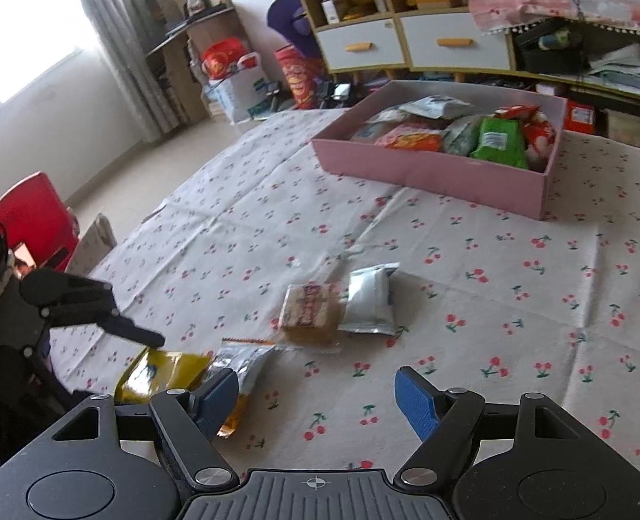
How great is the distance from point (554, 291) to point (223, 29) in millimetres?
2246

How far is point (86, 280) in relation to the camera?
0.25 m

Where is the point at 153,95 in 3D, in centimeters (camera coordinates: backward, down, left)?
(-220.6, -125.2, 122.7)

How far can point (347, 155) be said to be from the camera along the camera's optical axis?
36.3 cm

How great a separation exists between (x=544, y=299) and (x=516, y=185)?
0.330ft

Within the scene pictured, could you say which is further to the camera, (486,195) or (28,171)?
(28,171)

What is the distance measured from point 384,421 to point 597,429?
0.424ft

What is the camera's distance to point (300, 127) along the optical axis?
0.57 metres

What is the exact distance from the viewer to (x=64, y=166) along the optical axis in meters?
2.08

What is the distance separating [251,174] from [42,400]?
1.287 ft

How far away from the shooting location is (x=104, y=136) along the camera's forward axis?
222.7 cm

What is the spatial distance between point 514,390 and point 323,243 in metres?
0.20

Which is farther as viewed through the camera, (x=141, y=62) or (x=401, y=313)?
(x=141, y=62)

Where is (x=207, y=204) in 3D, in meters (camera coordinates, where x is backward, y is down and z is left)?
(-0.464, -0.079, 0.154)

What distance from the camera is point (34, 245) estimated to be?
546 mm

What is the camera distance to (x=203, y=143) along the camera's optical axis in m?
1.94

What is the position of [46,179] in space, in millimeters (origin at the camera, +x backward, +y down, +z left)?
(-539, -178, 550)

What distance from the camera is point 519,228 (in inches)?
10.18

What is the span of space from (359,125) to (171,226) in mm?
287

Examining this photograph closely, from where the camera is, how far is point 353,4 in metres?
1.17

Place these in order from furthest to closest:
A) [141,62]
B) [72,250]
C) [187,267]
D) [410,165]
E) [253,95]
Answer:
[141,62]
[253,95]
[72,250]
[187,267]
[410,165]

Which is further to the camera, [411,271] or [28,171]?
[28,171]

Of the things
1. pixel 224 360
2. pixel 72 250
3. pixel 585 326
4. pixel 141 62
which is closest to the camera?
pixel 585 326
